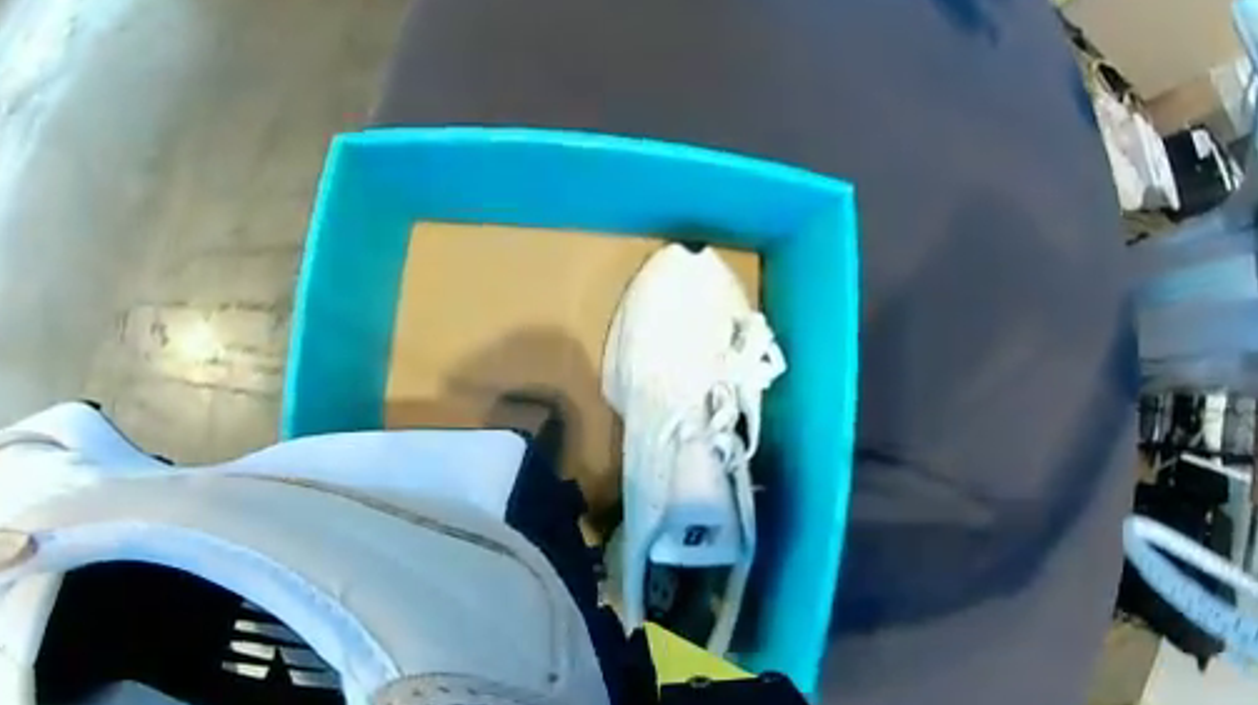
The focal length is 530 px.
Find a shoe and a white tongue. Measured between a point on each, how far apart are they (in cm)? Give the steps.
Shoe: pixel (694, 361), depth ≈ 30.8 cm
White tongue: pixel (699, 531), depth ≈ 28.4 cm
Difference across the image ≈ 9.6 cm
Depth difference = 30.8 - 28.4 = 2.4 cm
Straight-line distance = sqrt(difference across the image^2 + depth difference^2) = sqrt(9.6^2 + 2.4^2) = 9.9 cm
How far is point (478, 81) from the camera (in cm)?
38.0
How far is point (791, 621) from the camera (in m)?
0.29
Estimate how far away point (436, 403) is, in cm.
37.7
